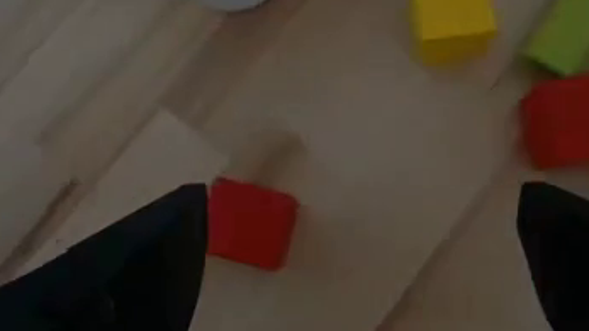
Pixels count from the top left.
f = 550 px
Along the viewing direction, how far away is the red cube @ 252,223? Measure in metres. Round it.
~0.21 m

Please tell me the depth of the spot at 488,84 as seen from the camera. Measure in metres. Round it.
~0.23 m

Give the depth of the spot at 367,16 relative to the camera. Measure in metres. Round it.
~0.25 m

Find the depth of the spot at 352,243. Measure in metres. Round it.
~0.23 m

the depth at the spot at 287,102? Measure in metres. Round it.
~0.24 m

